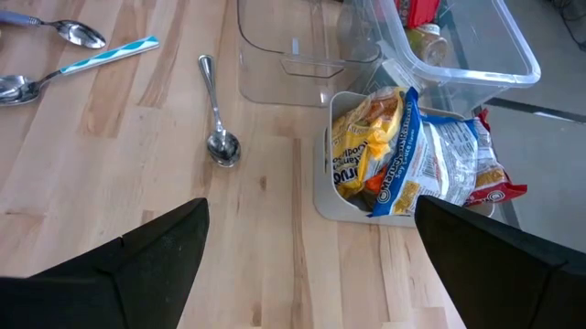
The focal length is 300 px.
Say which of the yellow bag at x=364, y=129 and the handle at x=147, y=44 is closer to the gripper's fingertips.
[1] the handle
[2] the yellow bag
-> 2
